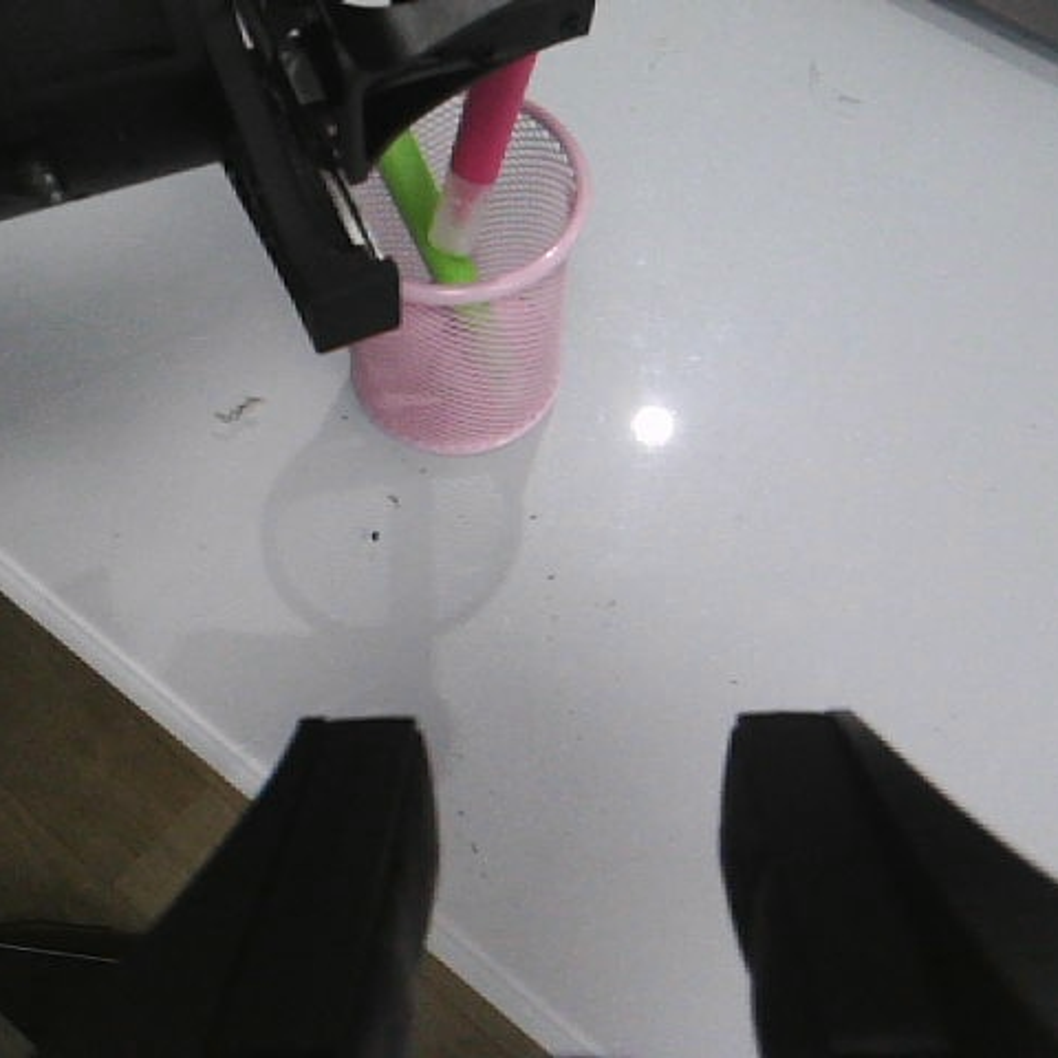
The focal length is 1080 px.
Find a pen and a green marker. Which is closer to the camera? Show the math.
Pen: pixel (494, 100), depth: about 27.3 cm
Green marker: pixel (406, 170), depth: about 32.0 cm
Compare the depths: 27.3 < 32.0
Closer to the camera: pen
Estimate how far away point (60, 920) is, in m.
1.010
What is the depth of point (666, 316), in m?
0.440
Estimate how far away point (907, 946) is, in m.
0.082
